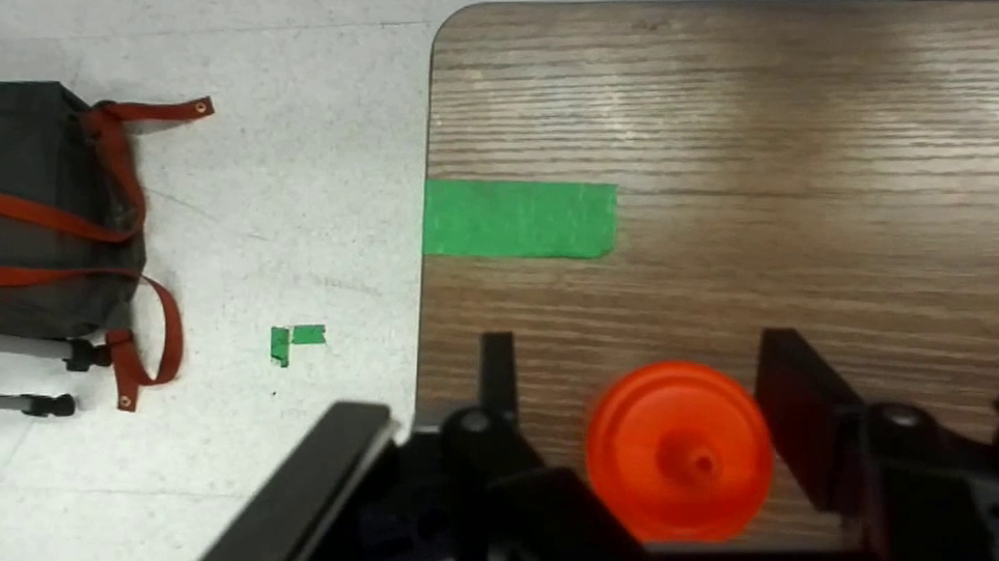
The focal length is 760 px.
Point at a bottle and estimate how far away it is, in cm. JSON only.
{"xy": [678, 450], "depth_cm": 13.8}
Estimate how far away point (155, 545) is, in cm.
97.5
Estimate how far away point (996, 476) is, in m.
0.116
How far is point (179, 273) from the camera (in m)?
0.985
